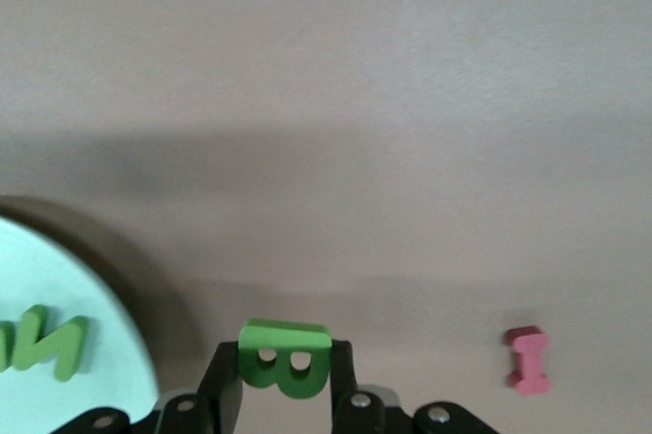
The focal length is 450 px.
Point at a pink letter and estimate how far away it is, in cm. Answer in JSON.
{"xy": [527, 359], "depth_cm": 21.5}
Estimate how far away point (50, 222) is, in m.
0.22
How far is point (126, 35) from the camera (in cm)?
19.9
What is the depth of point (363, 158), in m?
0.21
